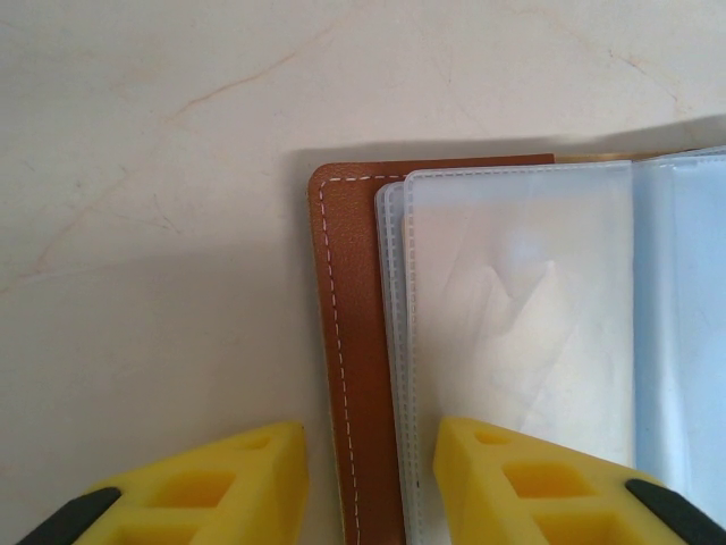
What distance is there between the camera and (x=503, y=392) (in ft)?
0.32

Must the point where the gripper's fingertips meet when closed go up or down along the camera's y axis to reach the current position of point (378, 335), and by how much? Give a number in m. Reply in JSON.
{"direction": "up", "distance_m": 0.022}

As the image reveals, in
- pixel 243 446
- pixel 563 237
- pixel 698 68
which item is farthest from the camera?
pixel 698 68

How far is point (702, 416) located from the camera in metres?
0.12

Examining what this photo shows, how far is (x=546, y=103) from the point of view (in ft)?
0.36

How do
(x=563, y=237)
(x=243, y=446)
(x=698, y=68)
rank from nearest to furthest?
(x=243, y=446) < (x=563, y=237) < (x=698, y=68)

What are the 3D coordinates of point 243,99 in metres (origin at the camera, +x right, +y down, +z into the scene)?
(-0.024, -0.035, 0.089)

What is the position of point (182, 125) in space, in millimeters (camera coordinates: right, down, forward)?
(-35, -28, 86)

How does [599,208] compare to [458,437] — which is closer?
[458,437]

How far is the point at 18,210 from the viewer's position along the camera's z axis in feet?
0.26

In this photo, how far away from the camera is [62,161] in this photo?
80 mm

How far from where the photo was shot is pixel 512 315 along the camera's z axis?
9.7 centimetres

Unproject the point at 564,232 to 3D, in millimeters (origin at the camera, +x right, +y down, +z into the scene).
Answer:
(45, -9, 100)

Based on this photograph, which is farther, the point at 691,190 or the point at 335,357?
the point at 691,190

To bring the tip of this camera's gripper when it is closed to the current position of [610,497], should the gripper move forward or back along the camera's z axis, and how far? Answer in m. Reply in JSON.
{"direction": "back", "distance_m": 0.035}

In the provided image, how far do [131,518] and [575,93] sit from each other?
128 mm

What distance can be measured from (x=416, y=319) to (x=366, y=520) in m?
0.04

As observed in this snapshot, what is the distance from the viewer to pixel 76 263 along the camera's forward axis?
3.17 inches

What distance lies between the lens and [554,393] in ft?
0.33

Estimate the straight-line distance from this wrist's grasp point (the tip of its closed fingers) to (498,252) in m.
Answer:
0.05

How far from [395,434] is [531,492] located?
0.03 metres

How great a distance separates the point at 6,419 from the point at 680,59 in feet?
0.59

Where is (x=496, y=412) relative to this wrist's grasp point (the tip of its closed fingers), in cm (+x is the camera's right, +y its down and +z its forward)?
(2.7, -0.4, 0.4)

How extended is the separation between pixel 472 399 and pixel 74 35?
0.341 feet

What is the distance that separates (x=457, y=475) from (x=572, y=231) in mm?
60

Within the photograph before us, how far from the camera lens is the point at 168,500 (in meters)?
0.07

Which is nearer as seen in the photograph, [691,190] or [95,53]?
[95,53]
